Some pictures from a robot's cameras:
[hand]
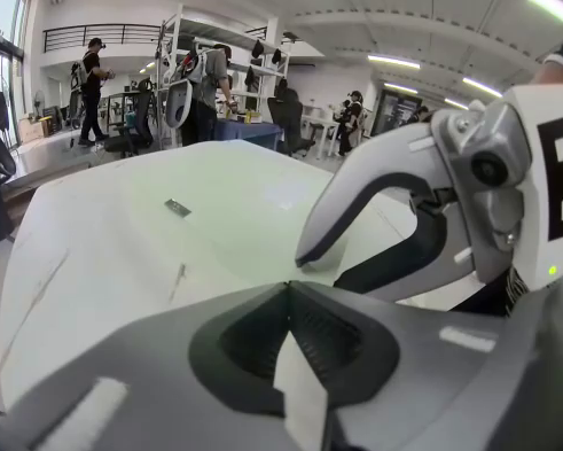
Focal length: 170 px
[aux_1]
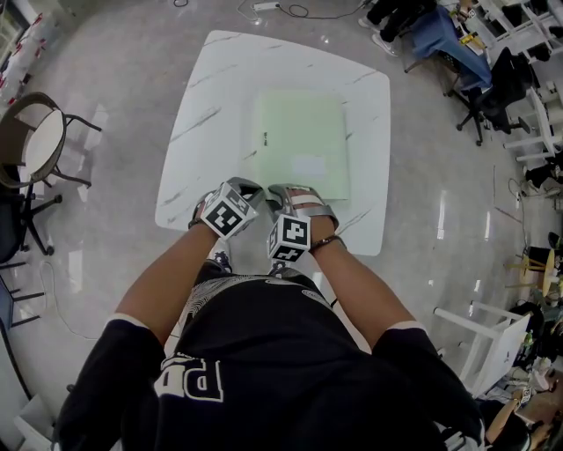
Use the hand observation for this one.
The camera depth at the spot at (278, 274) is 20.2 cm.
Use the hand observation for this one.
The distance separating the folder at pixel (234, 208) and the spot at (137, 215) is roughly 16.3 cm.
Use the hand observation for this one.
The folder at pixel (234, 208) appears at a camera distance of 29.1 cm.
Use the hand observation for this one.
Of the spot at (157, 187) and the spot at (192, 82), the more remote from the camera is the spot at (192, 82).
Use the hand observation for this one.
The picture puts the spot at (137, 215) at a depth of 23.2 cm.
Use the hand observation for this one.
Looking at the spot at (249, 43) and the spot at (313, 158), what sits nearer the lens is the spot at (249, 43).
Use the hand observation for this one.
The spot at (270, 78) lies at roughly 269.7 cm from the camera.
